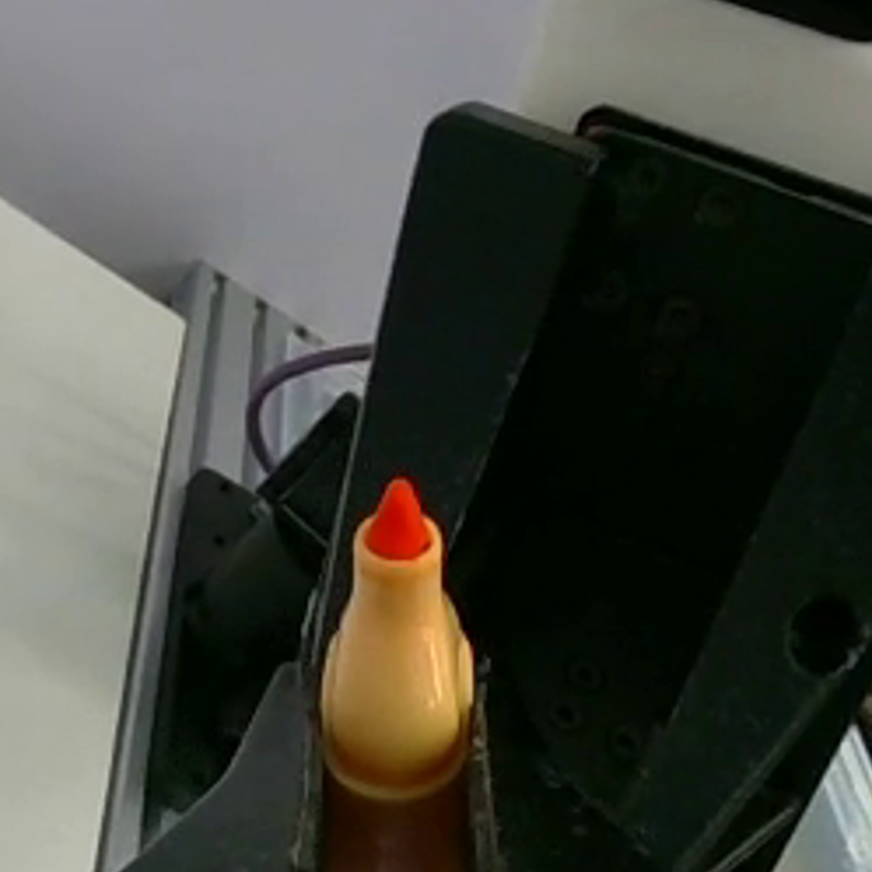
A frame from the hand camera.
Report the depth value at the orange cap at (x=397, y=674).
About 12.1 cm from the camera.
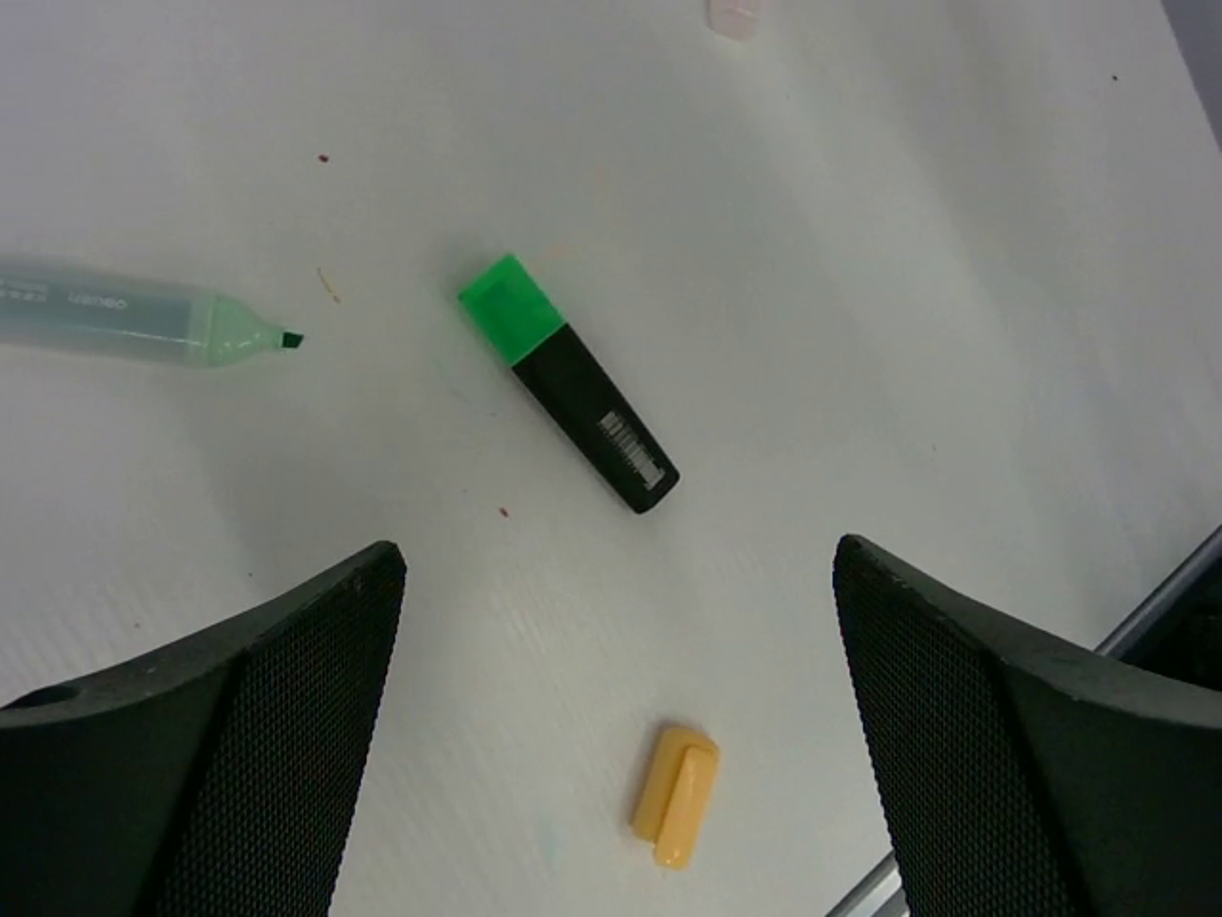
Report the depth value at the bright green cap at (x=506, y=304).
About 26.2 cm from the camera.
